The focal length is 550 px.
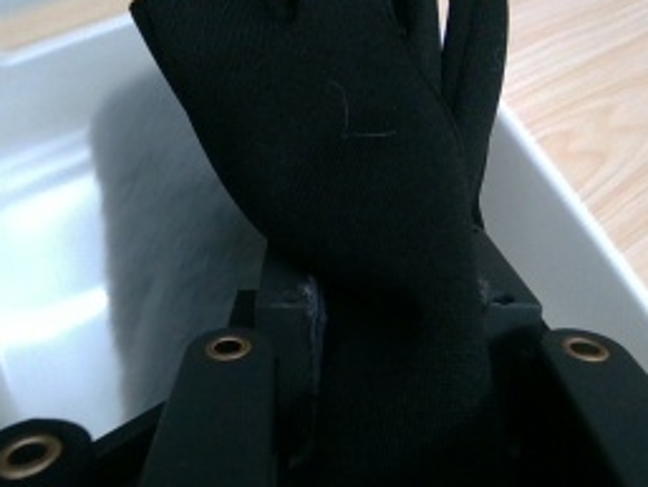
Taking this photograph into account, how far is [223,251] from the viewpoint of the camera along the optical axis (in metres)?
0.249

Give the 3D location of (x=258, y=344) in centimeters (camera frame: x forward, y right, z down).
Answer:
(7.7, -0.9, 1.4)

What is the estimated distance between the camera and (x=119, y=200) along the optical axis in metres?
0.248

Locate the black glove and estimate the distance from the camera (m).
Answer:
(346, 140), 0.091 m

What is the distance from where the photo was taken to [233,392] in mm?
67

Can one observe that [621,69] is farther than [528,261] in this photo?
Yes

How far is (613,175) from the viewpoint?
11.96 inches

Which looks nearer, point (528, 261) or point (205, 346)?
point (205, 346)

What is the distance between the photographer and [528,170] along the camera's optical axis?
18.6 centimetres

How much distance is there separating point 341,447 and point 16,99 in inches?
8.24

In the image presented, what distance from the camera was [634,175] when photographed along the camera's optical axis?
1.005 ft

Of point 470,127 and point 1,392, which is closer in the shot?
point 470,127

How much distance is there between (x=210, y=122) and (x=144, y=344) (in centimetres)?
16.0

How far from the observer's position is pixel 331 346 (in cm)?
8.9

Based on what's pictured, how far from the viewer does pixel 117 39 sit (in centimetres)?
22.2

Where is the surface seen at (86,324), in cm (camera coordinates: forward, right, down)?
(22.8, -9.9, 3.4)

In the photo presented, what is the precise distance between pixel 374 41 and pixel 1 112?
0.630 feet

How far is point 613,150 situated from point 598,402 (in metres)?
0.288
